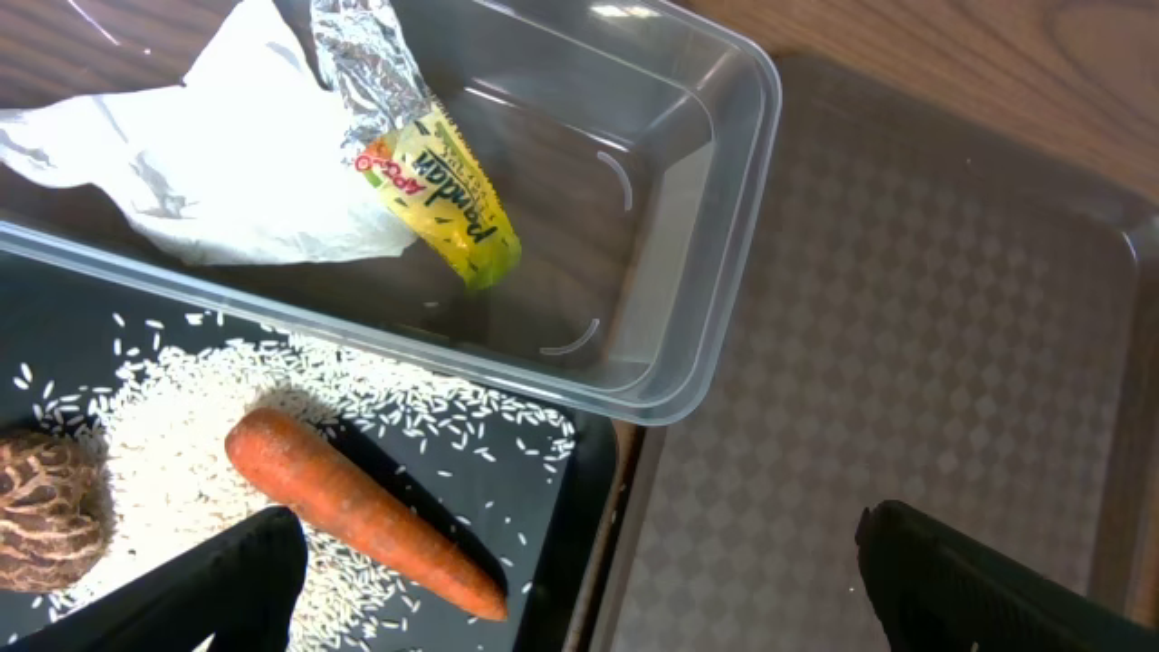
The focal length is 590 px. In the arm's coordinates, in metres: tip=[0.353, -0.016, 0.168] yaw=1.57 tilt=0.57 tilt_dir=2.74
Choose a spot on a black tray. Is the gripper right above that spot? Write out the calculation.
Black tray: pixel (58, 326)
Going straight down, the gripper lands at: (487, 424)
Gap right in the image ≈ -0.168 m
Gap up in the image ≈ 0.040 m
Image right, in the arm's axes = (cos(yaw), sin(yaw)) = (cos(1.57), sin(1.57)) = (0.001, 1.000)
Image up, in the arm's axes = (-sin(yaw), cos(yaw)) = (-1.000, 0.001)
Move = gap right × image right + gap up × image up = -0.168 × (0.001, 1.000) + 0.040 × (-1.000, 0.001) = (-0.040, -0.168) m
New position = tip + move = (0.353, -0.016) + (-0.040, -0.168) = (0.313, -0.184) m
Length of the move = √((-0.040)² + (-0.168)²) = 0.173 m
Lined up (within 0.02 m)? 0.173 ≥ 0.02, so no
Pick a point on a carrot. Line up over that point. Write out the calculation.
Carrot: pixel (292, 464)
Going straight down, the gripper lands at: (487, 424)
Gap right in the image ≈ -0.075 m
Gap up in the image ≈ -0.011 m
Image right, in the arm's axes = (cos(yaw), sin(yaw)) = (cos(1.57), sin(1.57)) = (0.001, 1.000)
Image up, in the arm's axes = (-sin(yaw), cos(yaw)) = (-1.000, 0.001)
Move = gap right × image right + gap up × image up = -0.075 × (0.001, 1.000) + (-0.011) × (-1.000, 0.001) = (0.011, -0.075) m
New position = tip + move = (0.353, -0.016) + (0.011, -0.075) = (0.364, -0.091) m
Length of the move = √(0.011² + (-0.075)²) = 0.076 m
Lined up already (within 0.02 m)? 0.076 ≥ 0.02, so no
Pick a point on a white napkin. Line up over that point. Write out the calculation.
White napkin: pixel (207, 153)
Going straight down, the gripper lands at: (487, 424)
Gap right in the image ≈ -0.114 m
Gap up in the image ≈ 0.110 m
Image right, in the arm's axes = (cos(yaw), sin(yaw)) = (cos(1.57), sin(1.57)) = (0.001, 1.000)
Image up, in the arm's axes = (-sin(yaw), cos(yaw)) = (-1.000, 0.001)
Move = gap right × image right + gap up × image up = -0.114 × (0.001, 1.000) + 0.110 × (-1.000, 0.001) = (-0.110, -0.114) m
New position = tip + move = (0.353, -0.016) + (-0.110, -0.114) = (0.243, -0.130) m
Length of the move = √((-0.110)² + (-0.114)²) = 0.158 m
Lined up already (within 0.02 m)? 0.158 ≥ 0.02, so no
